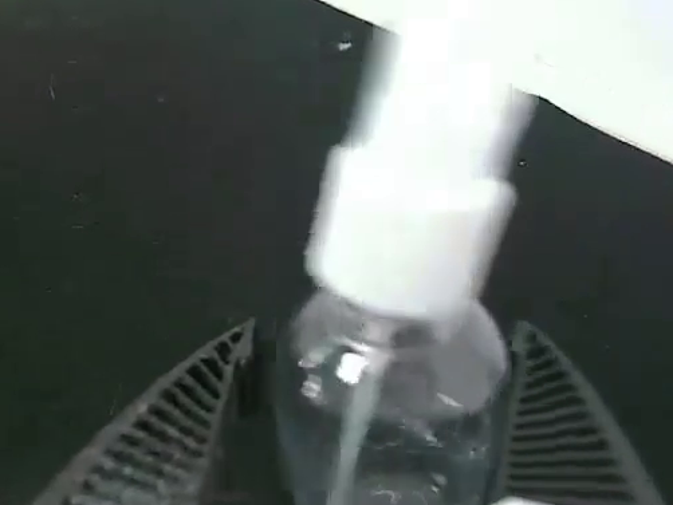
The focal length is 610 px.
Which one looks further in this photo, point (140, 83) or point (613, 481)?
point (140, 83)

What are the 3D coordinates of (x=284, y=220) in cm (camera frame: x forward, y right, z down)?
(24.2, -2.1, -1.3)

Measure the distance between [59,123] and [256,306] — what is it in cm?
13.3

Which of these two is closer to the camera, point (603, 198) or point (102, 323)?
point (102, 323)

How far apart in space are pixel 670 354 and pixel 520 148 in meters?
0.11

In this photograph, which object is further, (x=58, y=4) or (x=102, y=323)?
(x=58, y=4)

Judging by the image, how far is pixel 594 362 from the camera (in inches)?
8.36

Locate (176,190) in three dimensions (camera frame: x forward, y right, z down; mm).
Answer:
(245, -65, -25)

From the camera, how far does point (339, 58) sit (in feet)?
1.05

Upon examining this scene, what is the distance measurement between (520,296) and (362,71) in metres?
0.15

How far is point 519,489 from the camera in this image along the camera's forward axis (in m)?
0.09

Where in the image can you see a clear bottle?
[381,470]

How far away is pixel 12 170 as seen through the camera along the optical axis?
24.5 centimetres

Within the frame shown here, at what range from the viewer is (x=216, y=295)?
0.692 ft

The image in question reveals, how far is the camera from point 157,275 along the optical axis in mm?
214

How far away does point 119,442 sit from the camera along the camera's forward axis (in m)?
0.09

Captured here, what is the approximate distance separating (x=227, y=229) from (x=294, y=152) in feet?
0.18

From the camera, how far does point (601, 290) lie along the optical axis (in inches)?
9.22
